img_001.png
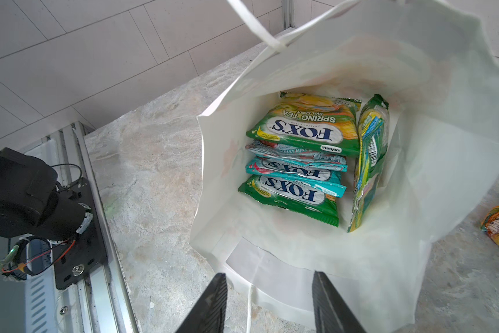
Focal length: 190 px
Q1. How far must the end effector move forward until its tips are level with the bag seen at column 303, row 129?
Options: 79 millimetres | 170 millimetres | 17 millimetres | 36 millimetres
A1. 170 millimetres

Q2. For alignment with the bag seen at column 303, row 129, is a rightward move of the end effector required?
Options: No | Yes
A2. Yes

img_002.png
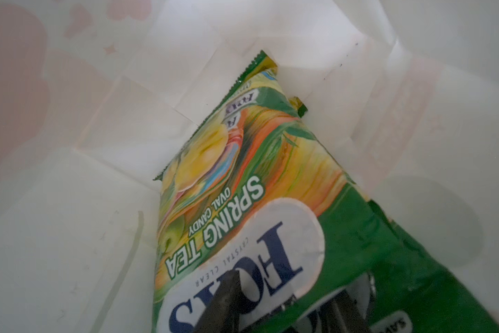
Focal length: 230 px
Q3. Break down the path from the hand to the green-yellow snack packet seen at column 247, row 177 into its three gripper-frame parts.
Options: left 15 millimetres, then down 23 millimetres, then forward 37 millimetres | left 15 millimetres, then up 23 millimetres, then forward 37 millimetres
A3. left 15 millimetres, then up 23 millimetres, then forward 37 millimetres

